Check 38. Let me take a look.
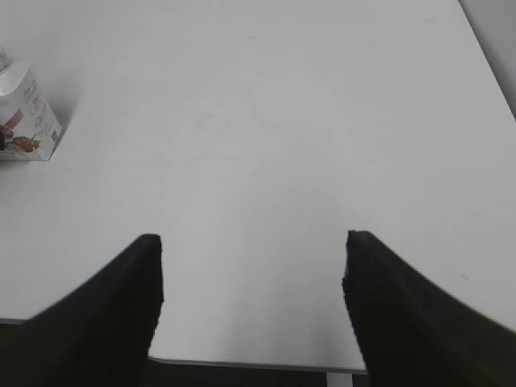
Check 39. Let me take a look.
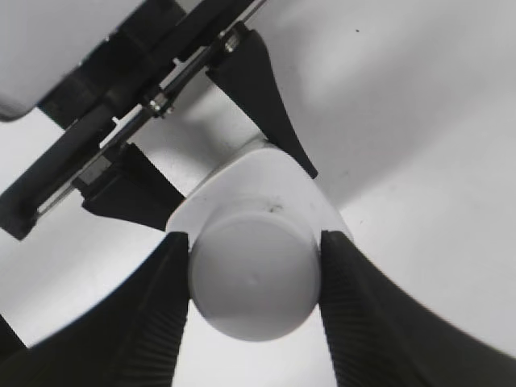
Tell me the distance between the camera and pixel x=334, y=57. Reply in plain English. The distance from the camera to pixel x=334, y=57 is 21.6 cm.
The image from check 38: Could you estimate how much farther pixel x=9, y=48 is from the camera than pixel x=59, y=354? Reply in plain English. Pixel x=9, y=48 is farther from the camera than pixel x=59, y=354 by 49.2 cm.
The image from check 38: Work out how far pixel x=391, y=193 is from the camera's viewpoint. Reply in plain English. By my estimate, pixel x=391, y=193 is 41.6 cm from the camera.
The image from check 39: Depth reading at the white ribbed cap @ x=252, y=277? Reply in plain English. The camera depth at the white ribbed cap @ x=252, y=277 is 10.7 cm.
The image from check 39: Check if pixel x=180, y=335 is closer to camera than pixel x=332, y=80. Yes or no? yes
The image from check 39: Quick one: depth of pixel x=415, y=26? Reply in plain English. Pixel x=415, y=26 appears at a camera distance of 20.8 cm.
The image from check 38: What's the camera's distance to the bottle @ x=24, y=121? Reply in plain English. The camera depth at the bottle @ x=24, y=121 is 38.3 cm.
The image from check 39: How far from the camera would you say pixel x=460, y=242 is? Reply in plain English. By my estimate, pixel x=460, y=242 is 22.4 cm from the camera.
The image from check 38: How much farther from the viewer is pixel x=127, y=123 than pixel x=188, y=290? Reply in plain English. Compared with pixel x=188, y=290, pixel x=127, y=123 is farther from the lens by 12.3 cm.
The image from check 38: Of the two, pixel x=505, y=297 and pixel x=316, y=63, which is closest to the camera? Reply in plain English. Of pixel x=505, y=297 and pixel x=316, y=63, the shallower in depth is pixel x=505, y=297.
